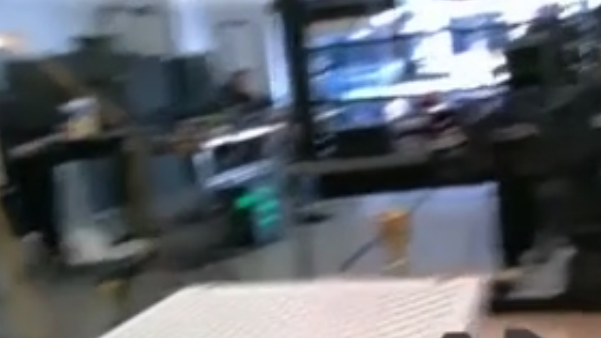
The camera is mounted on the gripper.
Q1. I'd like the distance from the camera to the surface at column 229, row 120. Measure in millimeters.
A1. 5601 mm

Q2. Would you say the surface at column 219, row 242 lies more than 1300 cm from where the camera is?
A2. No

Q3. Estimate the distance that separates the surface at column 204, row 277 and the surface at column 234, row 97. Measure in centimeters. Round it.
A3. 310 cm

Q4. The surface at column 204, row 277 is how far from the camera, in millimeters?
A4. 2721 mm

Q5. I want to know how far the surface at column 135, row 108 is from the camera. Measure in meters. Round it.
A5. 5.15 m

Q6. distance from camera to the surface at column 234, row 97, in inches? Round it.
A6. 223 in

